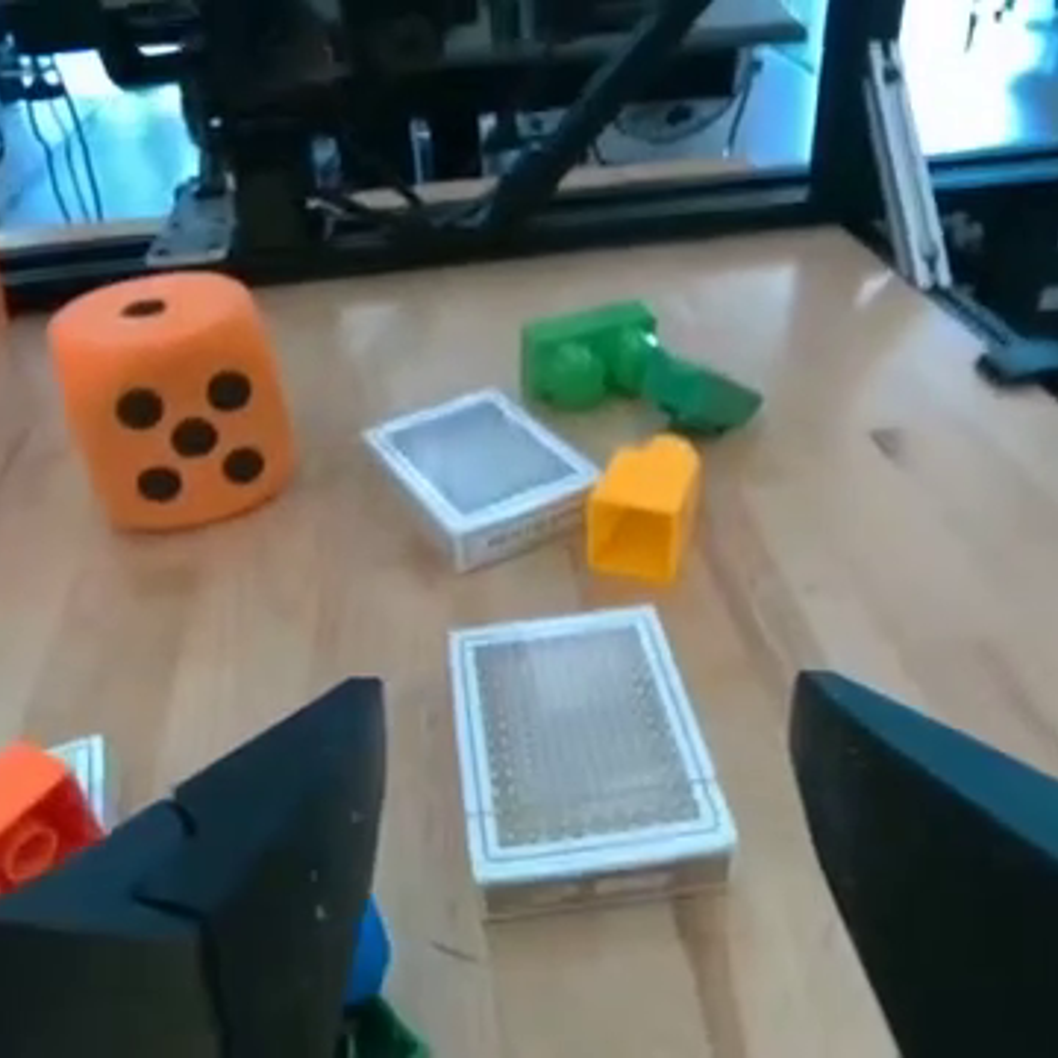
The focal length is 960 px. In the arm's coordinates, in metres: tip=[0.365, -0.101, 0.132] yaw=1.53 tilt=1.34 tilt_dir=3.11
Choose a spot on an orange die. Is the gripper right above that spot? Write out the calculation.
Orange die: pixel (168, 398)
Spot straight below the gripper: below the image
Gap right in the image: about -0.136 m
Gap up in the image: about 0.241 m
Image right, in the arm's axes = (cos(yaw), sin(yaw)) = (cos(1.53), sin(1.53)) = (0.041, 0.999)
Image up, in the arm's axes = (-sin(yaw), cos(yaw)) = (-0.999, 0.041)
Move = gap right * image right + gap up * image up = -0.136 * (0.041, 0.999) + 0.241 * (-0.999, 0.041) = (-0.246, -0.126) m
Goal = tip + move = (0.365, -0.101) + (-0.246, -0.126) = (0.119, -0.227) m
Distance to move = sqrt((-0.246)^2 + (-0.126)^2) = 0.276 m
Lined up (within 0.02 m)? 0.276 >= 0.02, so no
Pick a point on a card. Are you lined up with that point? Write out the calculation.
Card: pixel (577, 747)
Spot straight below the gripper: below the image
Gap right in the image: about 0.005 m
Gap up in the image: about 0.102 m
Image right, in the arm's axes = (cos(yaw), sin(yaw)) = (cos(1.53), sin(1.53)) = (0.041, 0.999)
Image up, in the arm's axes = (-sin(yaw), cos(yaw)) = (-0.999, 0.041)
Move = gap right * image right + gap up * image up = 0.005 * (0.041, 0.999) + 0.102 * (-0.999, 0.041) = (-0.102, 0.009) m
Goal = tip + move = (0.365, -0.101) + (-0.102, 0.009) = (0.263, -0.092) m
Distance to move = sqrt((-0.102)^2 + 0.009^2) = 0.102 m
Lined up (within 0.02 m)? 0.102 >= 0.02, so no
